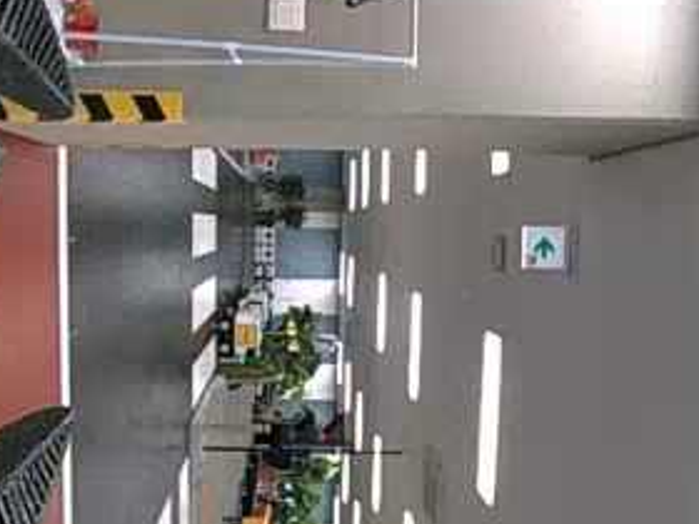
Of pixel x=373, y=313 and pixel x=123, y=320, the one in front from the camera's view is pixel x=123, y=320.
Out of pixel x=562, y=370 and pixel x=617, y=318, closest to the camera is pixel x=617, y=318.
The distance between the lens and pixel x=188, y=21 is 183 centimeters.
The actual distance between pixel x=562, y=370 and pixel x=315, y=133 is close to 194 centimeters.
